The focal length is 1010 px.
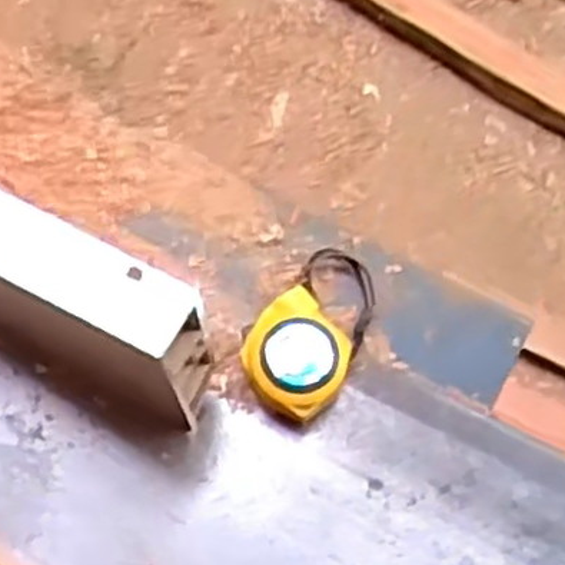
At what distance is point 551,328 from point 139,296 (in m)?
1.023

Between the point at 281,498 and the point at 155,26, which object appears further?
the point at 155,26

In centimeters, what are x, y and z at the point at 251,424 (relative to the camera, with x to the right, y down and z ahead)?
(-1.7, 7.8, 54.8)

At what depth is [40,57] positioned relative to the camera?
1.424 meters

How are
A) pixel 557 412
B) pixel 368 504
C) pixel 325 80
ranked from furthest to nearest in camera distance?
pixel 325 80
pixel 557 412
pixel 368 504

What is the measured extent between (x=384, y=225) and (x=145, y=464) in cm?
89.3

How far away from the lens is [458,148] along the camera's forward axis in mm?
1447

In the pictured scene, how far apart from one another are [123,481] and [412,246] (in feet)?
2.921

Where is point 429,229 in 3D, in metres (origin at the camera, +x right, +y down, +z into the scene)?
(0.201, -0.072, 1.373)

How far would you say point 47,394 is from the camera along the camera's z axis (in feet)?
1.822

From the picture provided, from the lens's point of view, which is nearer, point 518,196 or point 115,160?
point 115,160

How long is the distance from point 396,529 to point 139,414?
153 mm

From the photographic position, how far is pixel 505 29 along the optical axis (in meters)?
1.502

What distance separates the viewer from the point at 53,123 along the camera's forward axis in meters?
0.586

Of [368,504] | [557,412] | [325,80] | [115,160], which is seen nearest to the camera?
[368,504]

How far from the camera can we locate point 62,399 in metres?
0.555

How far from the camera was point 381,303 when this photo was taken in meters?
0.564

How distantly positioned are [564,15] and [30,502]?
1.212 meters

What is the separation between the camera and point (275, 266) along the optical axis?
0.577 meters

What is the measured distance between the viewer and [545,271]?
4.475 feet

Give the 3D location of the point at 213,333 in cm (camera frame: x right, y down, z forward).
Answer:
(-3.8, 2.9, 56.1)

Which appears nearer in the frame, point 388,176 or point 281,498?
point 281,498

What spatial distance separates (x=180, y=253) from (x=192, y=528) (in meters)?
0.155
